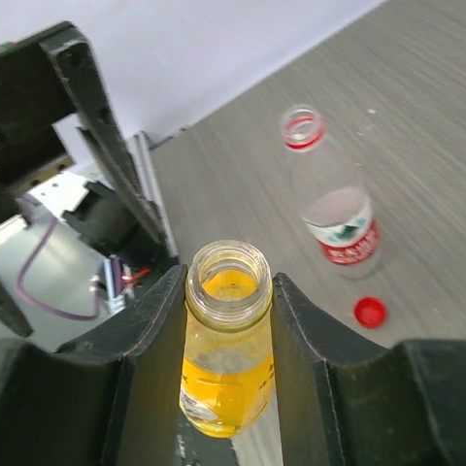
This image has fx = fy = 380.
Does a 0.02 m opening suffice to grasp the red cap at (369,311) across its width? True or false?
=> False
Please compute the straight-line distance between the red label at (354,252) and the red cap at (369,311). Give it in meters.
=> About 0.072 m
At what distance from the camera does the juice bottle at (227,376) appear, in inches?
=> About 6.2 in
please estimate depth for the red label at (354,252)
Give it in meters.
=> About 0.375 m
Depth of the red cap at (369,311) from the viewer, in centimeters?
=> About 40.0 cm
